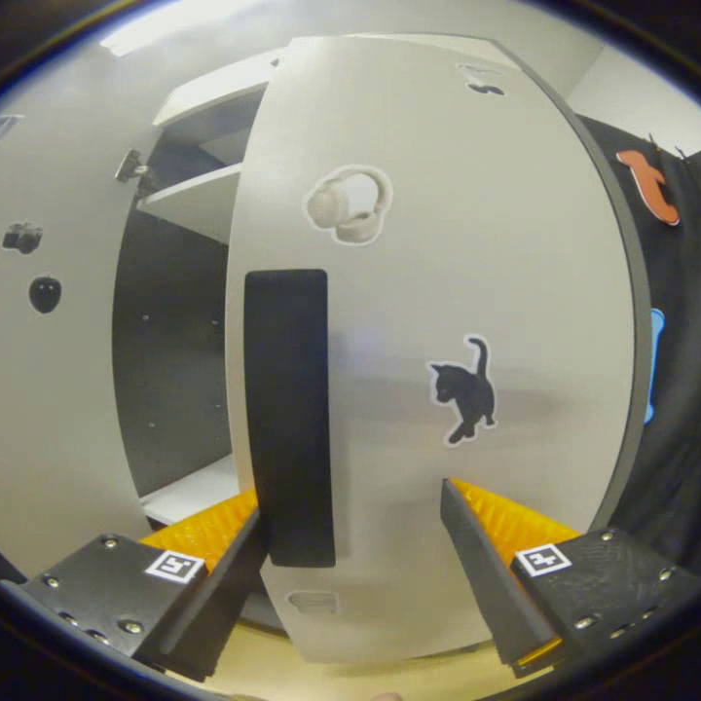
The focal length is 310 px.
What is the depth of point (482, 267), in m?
0.14
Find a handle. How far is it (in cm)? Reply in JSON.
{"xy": [286, 408], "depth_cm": 11.3}
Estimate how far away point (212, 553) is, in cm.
7.8
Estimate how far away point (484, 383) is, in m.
0.15
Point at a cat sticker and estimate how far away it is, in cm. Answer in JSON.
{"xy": [466, 389], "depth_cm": 14.6}
